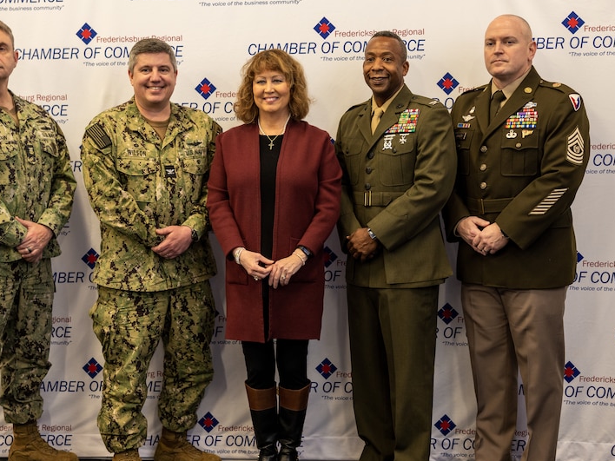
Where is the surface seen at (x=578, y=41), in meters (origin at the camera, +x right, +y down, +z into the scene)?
(1.19, -0.83, 3.23)

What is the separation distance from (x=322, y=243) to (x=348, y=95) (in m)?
0.85

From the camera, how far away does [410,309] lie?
2.86m

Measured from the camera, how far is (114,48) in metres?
3.35

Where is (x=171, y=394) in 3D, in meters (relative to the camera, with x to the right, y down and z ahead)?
(-0.59, 0.71, 3.17)

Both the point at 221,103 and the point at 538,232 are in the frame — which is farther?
the point at 221,103

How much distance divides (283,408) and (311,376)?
442 mm

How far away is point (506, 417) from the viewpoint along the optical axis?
10.0 feet

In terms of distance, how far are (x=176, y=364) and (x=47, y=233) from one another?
2.50ft

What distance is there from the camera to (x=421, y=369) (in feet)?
9.54

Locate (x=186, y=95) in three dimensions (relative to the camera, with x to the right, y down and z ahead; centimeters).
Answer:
(-56, -62, 337)

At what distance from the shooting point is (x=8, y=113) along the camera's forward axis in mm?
2979

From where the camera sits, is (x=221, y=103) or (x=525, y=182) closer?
(x=525, y=182)

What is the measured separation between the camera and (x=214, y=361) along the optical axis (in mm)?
3427

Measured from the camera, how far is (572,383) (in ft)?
11.0

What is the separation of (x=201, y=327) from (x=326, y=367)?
66 centimetres

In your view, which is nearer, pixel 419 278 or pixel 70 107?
pixel 419 278

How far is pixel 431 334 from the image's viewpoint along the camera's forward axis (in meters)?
2.93

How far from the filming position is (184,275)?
301 cm

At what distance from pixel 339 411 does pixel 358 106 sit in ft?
4.58

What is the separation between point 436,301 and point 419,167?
542 mm
